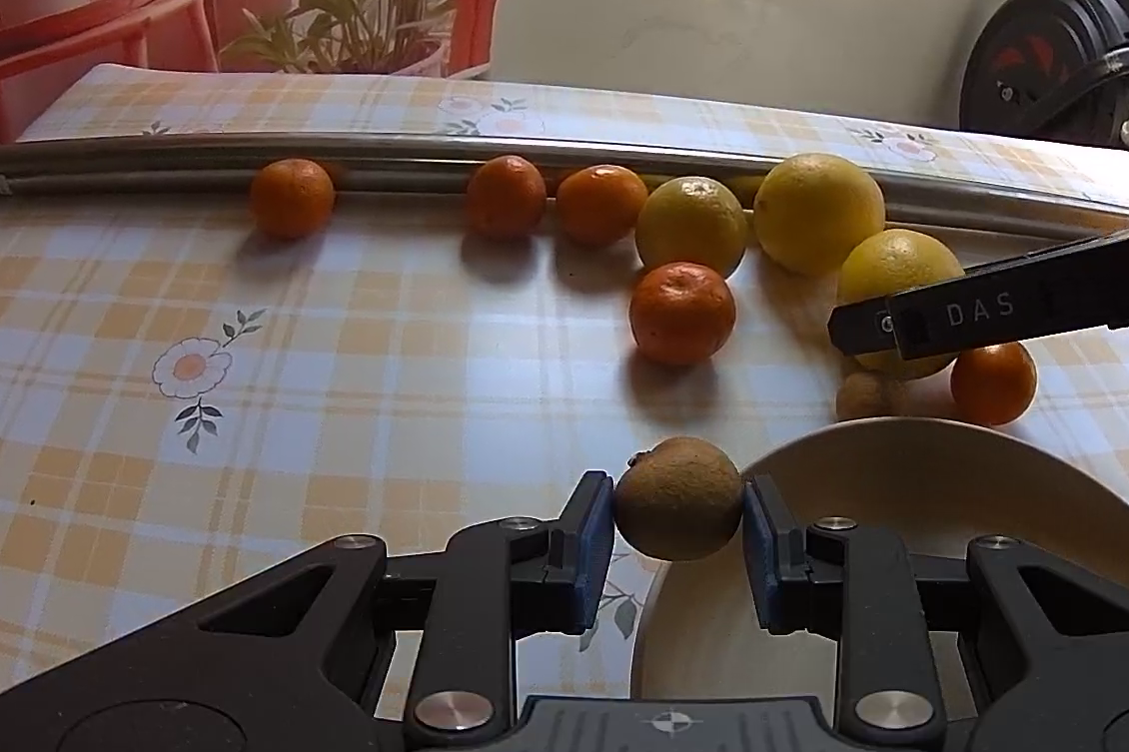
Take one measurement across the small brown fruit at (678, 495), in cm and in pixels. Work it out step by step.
Real size ≈ 2.5 cm
Edges: (672, 562), (684, 436)
Apparent size = sqrt((684 - 672)^2 + (562 - 436)^2) = 127 px
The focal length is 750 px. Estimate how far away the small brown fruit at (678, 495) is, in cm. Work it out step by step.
Distance = focal length * real size / apparent size = 750 * 2.5 / 127 = 14.8 cm
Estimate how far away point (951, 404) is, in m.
0.290
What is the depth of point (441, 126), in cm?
39.7
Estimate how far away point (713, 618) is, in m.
0.191
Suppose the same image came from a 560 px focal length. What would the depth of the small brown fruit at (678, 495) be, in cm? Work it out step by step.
Distance = focal length * real size / apparent size = 560 * 2.5 / 127 = 11.0 cm
